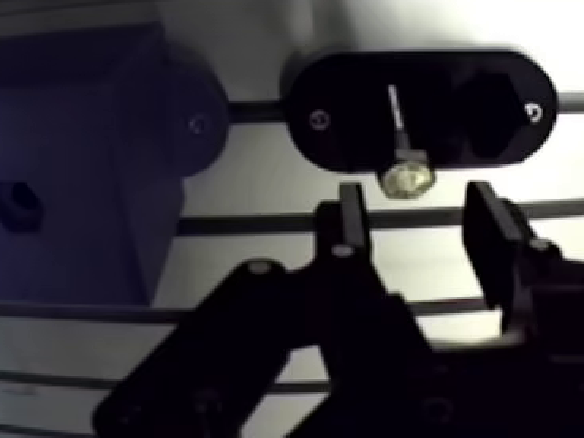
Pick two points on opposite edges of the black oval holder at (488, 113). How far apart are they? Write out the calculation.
True size ≈ 10.3 cm
Edge pixels: (285, 114), (557, 107)
Size in the image = √((557 - 285)² + (114 - 107)²) = 272 px
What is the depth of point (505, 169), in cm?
24.2
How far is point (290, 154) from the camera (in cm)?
23.8
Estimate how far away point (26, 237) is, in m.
0.171
